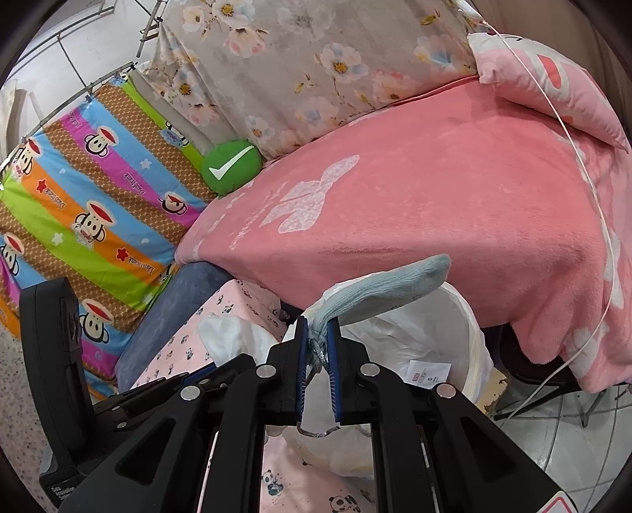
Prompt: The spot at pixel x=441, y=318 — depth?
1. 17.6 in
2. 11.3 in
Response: 2.

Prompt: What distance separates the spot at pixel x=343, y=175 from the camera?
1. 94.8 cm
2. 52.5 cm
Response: 2.

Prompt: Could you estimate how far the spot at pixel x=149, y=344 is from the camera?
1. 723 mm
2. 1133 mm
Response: 1.

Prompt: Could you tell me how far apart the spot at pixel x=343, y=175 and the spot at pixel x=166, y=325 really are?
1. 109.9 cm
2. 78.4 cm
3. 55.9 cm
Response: 2.

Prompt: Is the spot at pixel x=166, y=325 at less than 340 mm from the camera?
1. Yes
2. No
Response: 2.

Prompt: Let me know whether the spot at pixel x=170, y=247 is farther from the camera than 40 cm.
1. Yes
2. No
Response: 1.

